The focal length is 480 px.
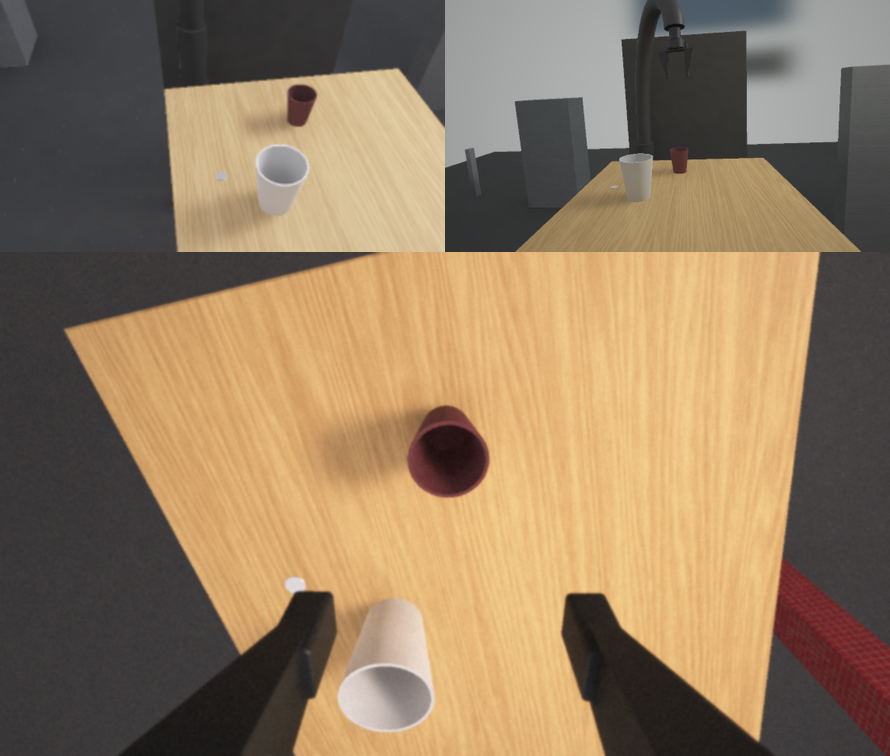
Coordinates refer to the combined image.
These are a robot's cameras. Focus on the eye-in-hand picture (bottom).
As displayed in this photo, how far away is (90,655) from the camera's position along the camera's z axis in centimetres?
178.2

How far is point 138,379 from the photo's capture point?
1.390ft

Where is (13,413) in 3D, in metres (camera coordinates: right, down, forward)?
(-1.231, -0.259, 1.371)

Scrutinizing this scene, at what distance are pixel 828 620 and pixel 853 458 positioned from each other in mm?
535

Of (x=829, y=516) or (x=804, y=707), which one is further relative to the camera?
(x=804, y=707)

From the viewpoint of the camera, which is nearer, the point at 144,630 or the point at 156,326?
the point at 156,326

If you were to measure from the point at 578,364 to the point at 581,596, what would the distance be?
13.61 inches

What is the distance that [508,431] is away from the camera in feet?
1.490

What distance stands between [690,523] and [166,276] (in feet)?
4.409

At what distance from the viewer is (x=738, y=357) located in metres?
0.428

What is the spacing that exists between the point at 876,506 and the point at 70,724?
10.102 feet

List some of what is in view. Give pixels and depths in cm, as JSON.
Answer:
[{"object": "cup", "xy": [447, 454], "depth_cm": 45.1}, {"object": "coin", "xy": [295, 584], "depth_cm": 52.4}]

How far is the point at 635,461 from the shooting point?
471 millimetres

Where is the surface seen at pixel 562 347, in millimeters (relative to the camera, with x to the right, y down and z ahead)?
(103, -136, 421)

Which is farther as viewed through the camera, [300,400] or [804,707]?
[804,707]

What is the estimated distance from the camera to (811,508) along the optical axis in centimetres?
157.2

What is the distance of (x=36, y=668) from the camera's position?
1.806 m

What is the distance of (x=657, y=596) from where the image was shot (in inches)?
21.51
